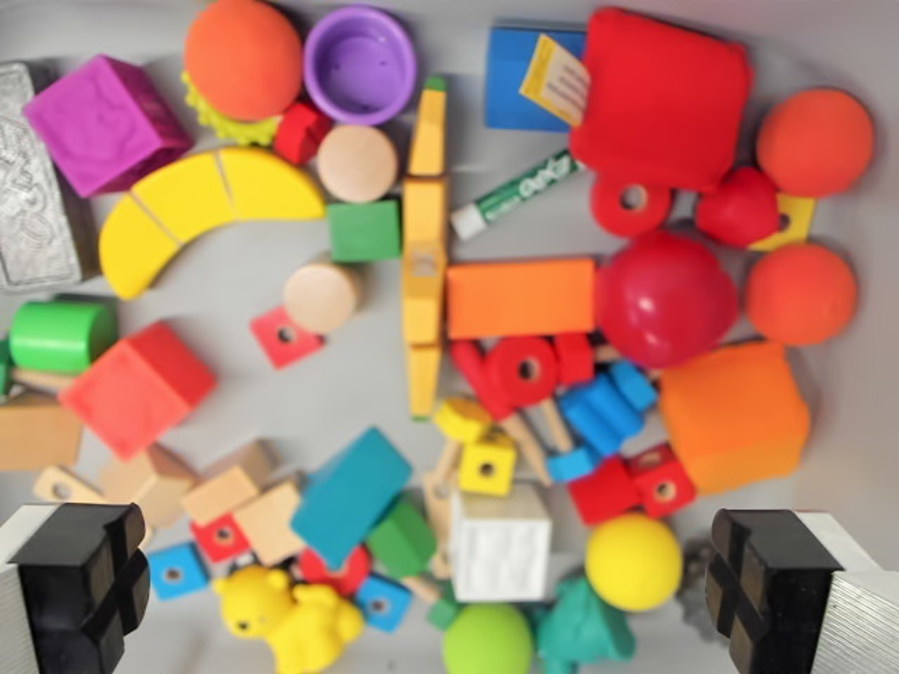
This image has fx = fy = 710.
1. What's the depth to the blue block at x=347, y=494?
18 in.
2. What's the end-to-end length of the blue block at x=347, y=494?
3 in.
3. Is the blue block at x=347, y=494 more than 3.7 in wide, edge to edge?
No.
